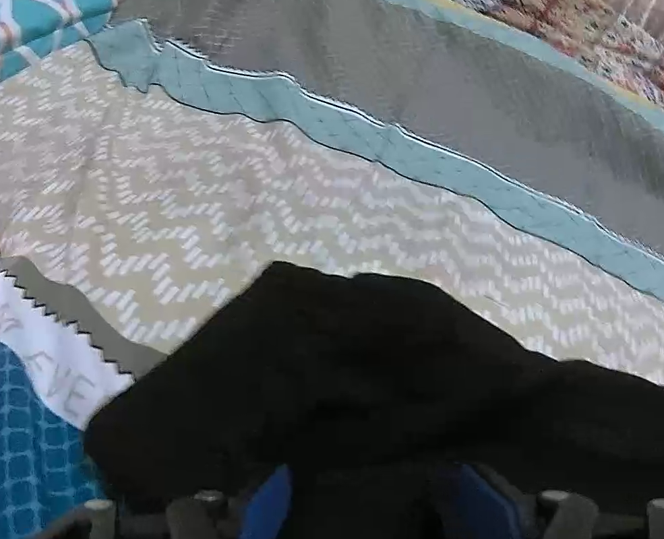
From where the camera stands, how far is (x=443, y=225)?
0.371 m

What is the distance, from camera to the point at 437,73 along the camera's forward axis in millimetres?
557

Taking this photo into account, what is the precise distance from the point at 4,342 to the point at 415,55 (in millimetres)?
522

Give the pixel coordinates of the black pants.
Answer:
(437,385)

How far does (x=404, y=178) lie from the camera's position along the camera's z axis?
0.414 meters

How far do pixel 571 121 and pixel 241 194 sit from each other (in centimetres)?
42.5

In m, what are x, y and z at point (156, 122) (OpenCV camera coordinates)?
(-0.154, -0.132, 0.410)

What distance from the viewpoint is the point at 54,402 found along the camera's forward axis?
0.193 metres

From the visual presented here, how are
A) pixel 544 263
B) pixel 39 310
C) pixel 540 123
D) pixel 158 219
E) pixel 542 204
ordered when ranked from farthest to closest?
1. pixel 540 123
2. pixel 542 204
3. pixel 544 263
4. pixel 158 219
5. pixel 39 310

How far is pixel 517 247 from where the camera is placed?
0.385 m

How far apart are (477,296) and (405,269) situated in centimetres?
5.1

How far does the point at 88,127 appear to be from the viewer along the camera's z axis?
0.382 metres

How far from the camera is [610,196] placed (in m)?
0.515

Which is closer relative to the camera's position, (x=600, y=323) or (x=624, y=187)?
(x=600, y=323)

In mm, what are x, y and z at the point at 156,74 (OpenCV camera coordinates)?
(-178, -202, 463)

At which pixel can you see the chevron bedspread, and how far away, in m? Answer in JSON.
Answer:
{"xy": [181, 209], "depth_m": 0.319}

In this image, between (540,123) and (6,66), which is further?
(540,123)

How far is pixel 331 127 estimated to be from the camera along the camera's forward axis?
1.475 feet

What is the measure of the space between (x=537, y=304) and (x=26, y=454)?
1.053 feet
